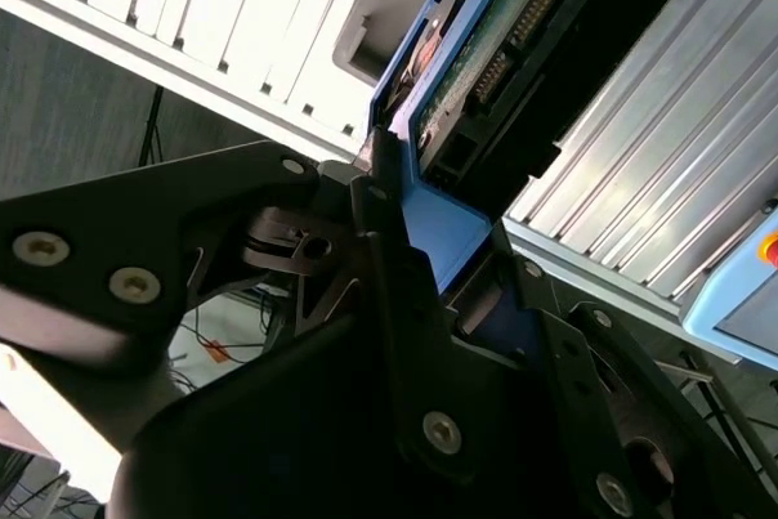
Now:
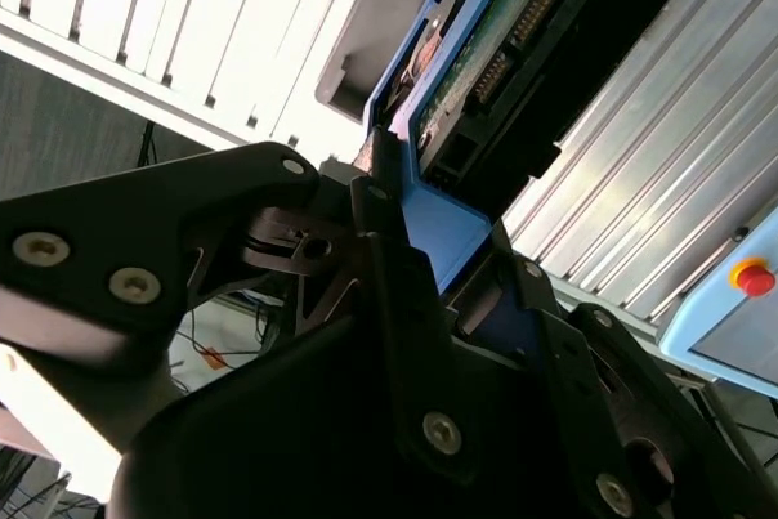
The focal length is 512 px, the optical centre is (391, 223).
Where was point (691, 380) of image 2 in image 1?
[699, 372]
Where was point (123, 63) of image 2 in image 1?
[133, 25]
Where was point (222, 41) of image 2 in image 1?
[236, 2]
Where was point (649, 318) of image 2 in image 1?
[672, 297]
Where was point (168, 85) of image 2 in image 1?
[179, 48]
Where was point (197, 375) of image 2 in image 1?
[201, 368]
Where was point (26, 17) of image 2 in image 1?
out of view
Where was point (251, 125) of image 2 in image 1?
[265, 91]
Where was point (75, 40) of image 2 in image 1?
[83, 0]
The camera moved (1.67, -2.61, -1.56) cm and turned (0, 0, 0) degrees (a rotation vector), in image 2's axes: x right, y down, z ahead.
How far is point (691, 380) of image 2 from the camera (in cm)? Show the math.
In image 1: (699, 372)
Lens distortion: small
Without the rotation = (699, 372) rotated by (0, 0, 0) degrees = (699, 372)
Disparity in x = 699 − 691 = 8 px, too small to triangulate
Estimated depth ≈ 155.1 cm
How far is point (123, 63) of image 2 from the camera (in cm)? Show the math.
In image 1: (133, 25)
Lens distortion: small
Without the rotation = (133, 25) rotated by (0, 0, 0) degrees = (133, 25)
Disparity in y = 25 − 63 = -38 px
Pixels from centre = 25 − 223 = -198 px
Depth = (focal length × move down − pixels from centre × move ahead) / disparity = (512 × (-2.61) − (-198) × (-1.56)) / (-38) = (-1336.32 − 308.88) / (-38) = -1645.2 / (-38) = 43.3 cm
